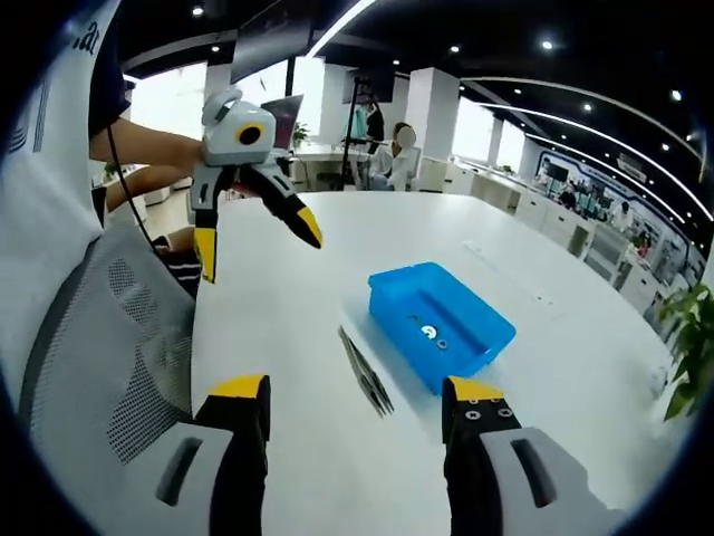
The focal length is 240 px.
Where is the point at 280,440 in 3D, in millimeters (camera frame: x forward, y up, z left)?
(161, -148, 69)

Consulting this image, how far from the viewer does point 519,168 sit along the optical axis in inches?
194.90

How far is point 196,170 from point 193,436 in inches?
9.29

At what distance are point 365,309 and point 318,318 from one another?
6.6cm

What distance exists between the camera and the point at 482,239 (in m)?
0.604

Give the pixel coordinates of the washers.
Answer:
(430, 331)

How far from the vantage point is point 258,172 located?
0.739 ft

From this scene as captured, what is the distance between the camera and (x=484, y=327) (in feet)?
0.899

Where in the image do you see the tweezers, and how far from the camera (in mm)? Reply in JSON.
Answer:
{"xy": [365, 374], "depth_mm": 235}

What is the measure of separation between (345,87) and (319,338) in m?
2.225

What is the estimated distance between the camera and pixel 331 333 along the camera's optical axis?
0.280 m

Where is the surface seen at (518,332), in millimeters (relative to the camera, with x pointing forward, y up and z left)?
(306, -95, -255)

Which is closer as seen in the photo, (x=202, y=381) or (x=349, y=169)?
(x=202, y=381)

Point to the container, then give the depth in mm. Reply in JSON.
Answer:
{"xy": [469, 347], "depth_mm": 276}

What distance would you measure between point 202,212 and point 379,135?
7.174ft

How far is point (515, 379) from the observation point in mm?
232

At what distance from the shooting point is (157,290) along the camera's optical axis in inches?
8.79

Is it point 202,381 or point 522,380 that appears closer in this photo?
point 202,381

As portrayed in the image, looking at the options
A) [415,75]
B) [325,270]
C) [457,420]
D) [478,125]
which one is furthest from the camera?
[478,125]

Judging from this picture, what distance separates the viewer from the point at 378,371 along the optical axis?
0.791 ft
